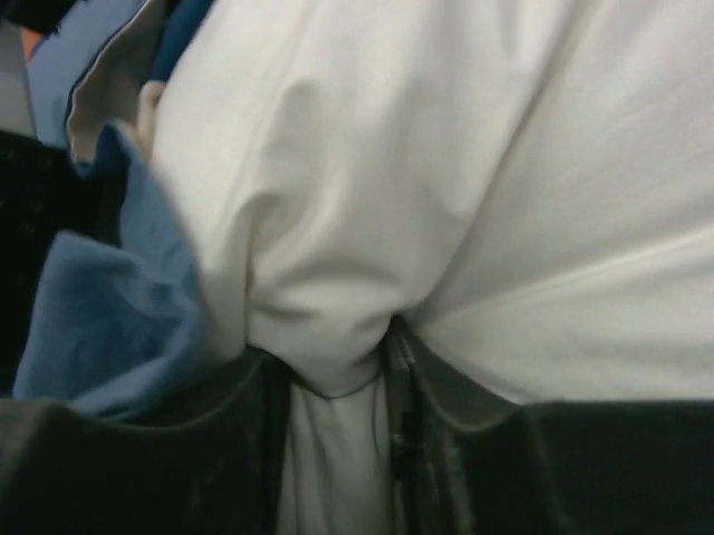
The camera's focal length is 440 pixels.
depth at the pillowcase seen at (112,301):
98 millimetres
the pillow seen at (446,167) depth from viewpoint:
109 millimetres
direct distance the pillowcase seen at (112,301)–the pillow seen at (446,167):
84 millimetres
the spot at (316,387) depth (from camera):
112 millimetres
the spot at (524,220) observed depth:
117 millimetres
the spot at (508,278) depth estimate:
120 millimetres
